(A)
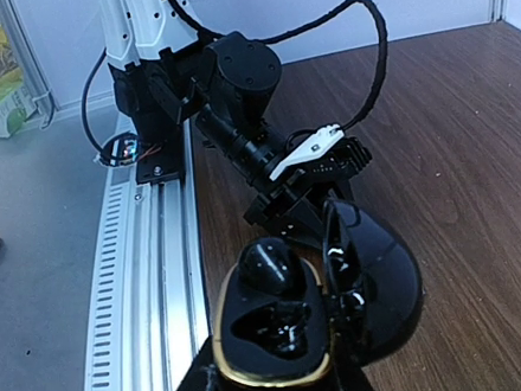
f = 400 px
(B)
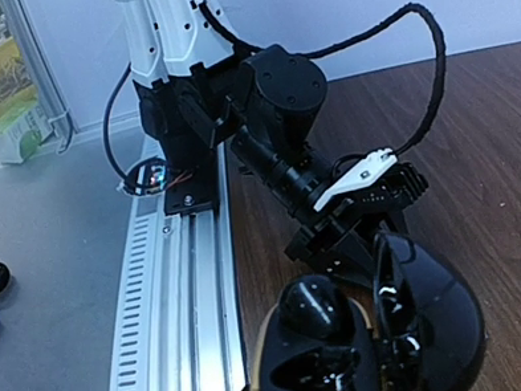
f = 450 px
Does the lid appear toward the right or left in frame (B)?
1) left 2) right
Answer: 2
